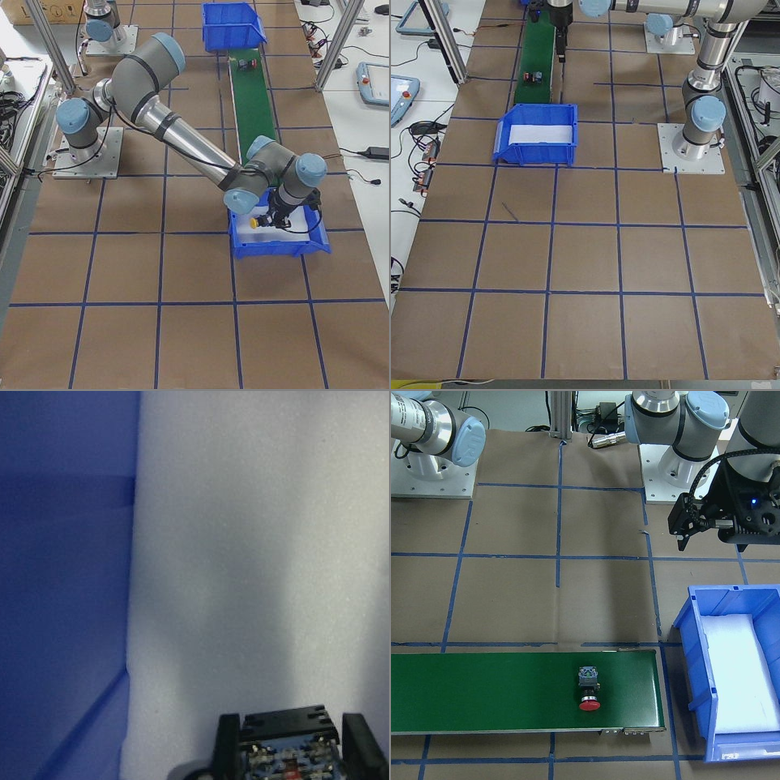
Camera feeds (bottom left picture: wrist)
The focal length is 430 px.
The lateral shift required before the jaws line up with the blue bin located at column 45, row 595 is 7.0 centimetres left.
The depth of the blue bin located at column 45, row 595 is 11.6 centimetres.
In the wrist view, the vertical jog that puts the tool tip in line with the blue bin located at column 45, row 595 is 6.0 centimetres up.
